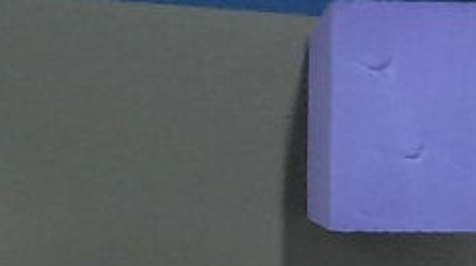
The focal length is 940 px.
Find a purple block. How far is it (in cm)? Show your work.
Location: (434, 96)
Opposite edges: (435, 3), (435, 230)
Span in the image = 230 − 3 = 227 px
True span ≈ 5.9 cm
Depth = focal length × true span ÷ span in the image = 940 × 5.9 ÷ 227 = 24.4 cm
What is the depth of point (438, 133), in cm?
24.3
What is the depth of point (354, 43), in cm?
24.5
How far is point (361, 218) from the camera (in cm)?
23.9
